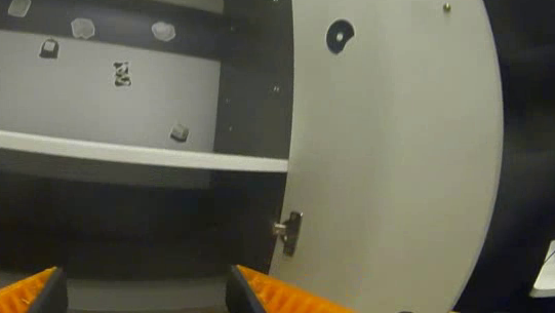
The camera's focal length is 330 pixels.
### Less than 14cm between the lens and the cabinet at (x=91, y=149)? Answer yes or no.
No.

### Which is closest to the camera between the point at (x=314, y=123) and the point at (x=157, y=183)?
The point at (x=314, y=123).

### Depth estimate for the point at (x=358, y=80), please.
Roughly 32.4cm.

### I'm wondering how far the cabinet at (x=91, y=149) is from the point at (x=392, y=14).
Roughly 32.6cm.

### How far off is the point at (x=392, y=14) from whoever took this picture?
Roughly 28.1cm.

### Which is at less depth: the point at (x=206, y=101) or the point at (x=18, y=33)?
The point at (x=18, y=33).

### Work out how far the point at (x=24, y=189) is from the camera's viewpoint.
Roughly 41.7cm.

